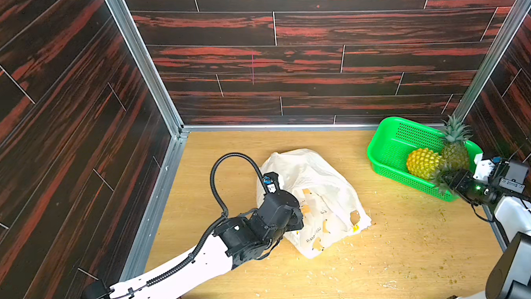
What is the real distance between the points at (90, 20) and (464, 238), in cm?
125.2
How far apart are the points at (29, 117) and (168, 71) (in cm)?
50.3
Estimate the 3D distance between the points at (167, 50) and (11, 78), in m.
0.480
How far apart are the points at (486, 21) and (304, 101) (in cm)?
65.7
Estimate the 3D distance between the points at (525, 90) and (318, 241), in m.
0.763
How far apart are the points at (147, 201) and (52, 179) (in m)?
0.424
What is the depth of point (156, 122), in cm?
113.2
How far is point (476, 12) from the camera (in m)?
0.880
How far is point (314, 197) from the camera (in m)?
0.990
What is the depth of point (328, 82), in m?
1.072
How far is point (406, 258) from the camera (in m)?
0.887
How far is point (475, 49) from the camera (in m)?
0.982
